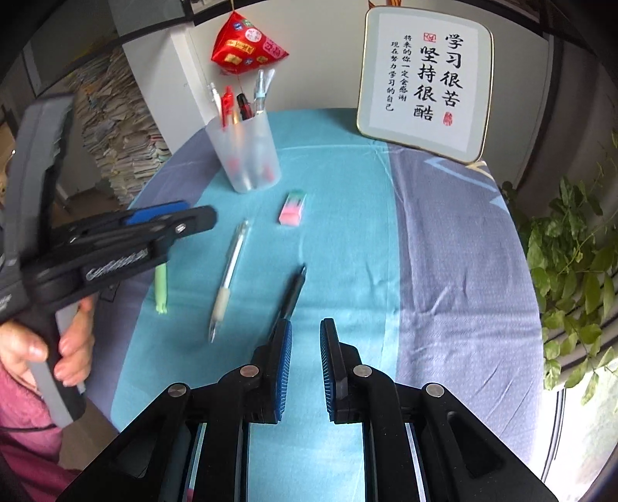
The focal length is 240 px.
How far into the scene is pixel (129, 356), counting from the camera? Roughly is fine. ~18 centimeters
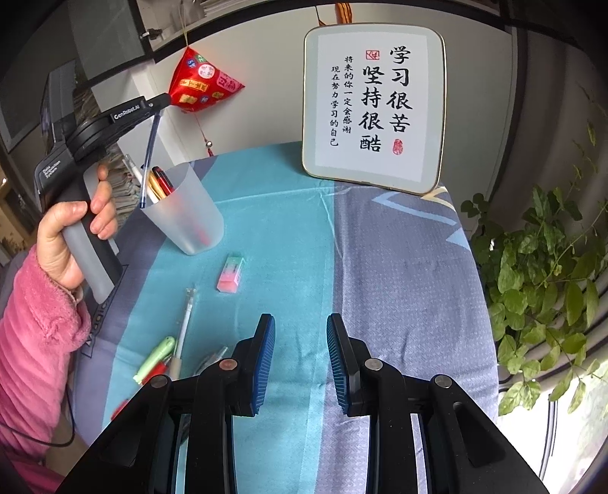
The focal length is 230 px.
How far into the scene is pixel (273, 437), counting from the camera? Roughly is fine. ~14 centimeters
